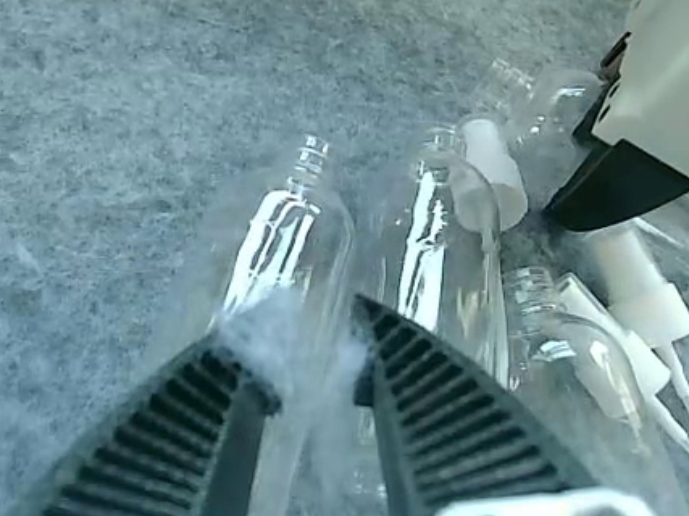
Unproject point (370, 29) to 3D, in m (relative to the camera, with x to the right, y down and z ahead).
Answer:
(0.010, -0.090, 0.283)

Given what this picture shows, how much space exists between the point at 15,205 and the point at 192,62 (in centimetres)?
8.0

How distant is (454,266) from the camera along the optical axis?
0.20m

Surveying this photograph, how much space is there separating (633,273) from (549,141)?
5.6 centimetres

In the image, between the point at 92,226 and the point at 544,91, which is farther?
the point at 544,91

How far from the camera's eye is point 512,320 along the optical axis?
0.21 meters

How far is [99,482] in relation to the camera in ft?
0.30

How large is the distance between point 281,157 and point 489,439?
0.513 feet

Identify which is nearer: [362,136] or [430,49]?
[362,136]

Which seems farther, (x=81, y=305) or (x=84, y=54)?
(x=84, y=54)

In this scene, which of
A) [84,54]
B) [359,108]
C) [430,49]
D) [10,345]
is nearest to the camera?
[10,345]

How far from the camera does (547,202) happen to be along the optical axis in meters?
0.26

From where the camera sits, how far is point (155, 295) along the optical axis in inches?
7.87

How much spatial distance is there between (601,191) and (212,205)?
0.384ft

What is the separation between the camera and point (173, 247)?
20.9 cm

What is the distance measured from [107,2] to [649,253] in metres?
0.20

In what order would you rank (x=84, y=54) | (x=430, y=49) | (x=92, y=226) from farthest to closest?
(x=430, y=49)
(x=84, y=54)
(x=92, y=226)

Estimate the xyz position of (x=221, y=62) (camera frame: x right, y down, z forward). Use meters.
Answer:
(-0.043, -0.069, 0.250)

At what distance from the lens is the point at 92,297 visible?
0.19 meters

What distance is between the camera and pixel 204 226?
21.5 centimetres

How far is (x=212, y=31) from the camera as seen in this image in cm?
25.6

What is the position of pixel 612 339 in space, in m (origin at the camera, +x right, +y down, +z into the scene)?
(0.076, 0.023, 0.212)

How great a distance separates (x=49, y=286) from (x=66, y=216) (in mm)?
22
